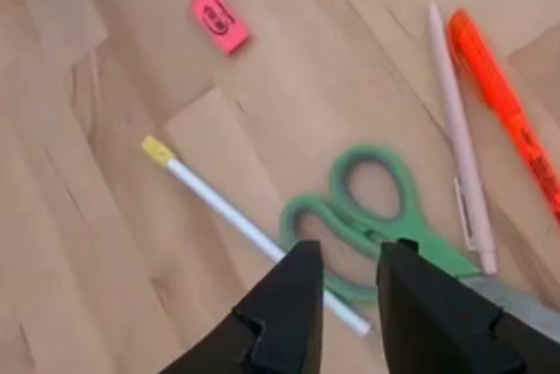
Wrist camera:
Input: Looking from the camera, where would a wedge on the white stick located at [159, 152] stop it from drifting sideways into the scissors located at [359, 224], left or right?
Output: right
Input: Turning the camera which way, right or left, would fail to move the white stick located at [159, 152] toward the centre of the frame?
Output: right
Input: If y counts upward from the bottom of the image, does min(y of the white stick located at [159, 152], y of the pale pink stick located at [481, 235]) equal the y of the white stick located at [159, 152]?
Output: no
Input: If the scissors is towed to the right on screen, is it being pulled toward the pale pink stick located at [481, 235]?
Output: yes
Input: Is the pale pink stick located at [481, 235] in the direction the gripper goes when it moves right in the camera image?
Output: yes
